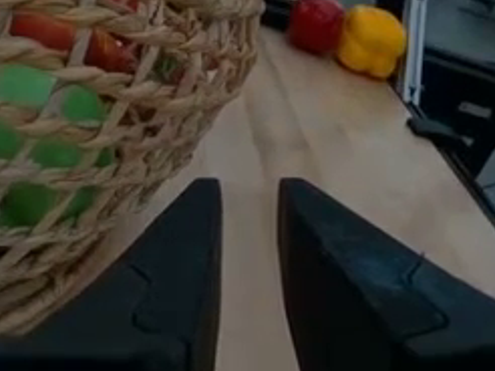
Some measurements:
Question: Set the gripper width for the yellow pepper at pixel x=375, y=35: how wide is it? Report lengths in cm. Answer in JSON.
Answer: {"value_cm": 6.6}

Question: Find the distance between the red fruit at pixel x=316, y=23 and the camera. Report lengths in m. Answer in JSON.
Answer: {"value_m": 0.699}

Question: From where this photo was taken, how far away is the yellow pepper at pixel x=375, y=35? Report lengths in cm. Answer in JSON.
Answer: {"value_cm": 69.1}

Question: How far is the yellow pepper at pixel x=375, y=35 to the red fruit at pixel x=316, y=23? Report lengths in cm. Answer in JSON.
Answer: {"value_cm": 6.3}

